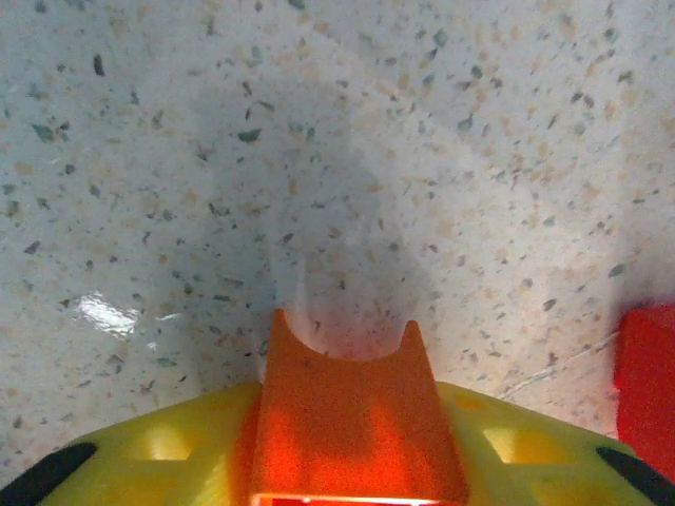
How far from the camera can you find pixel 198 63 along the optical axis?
2.92 inches

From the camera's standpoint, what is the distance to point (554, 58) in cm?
8.3

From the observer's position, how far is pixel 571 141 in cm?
8.9

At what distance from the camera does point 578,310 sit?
0.329ft

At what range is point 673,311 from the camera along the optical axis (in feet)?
0.31

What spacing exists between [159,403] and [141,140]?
56 millimetres

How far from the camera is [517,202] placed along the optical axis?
0.09m

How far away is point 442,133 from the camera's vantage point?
84mm

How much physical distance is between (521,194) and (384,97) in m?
0.04

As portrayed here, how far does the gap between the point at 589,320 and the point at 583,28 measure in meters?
0.07

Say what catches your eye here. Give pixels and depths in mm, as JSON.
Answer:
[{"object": "orange brick", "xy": [348, 390], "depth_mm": 74}]

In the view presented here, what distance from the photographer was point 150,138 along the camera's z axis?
76mm

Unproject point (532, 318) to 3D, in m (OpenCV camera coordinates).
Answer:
(0.047, 0.016, 0.099)

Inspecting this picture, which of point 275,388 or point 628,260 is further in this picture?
point 628,260

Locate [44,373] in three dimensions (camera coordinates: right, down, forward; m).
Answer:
(-0.061, 0.025, 0.085)

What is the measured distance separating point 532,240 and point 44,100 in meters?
0.10
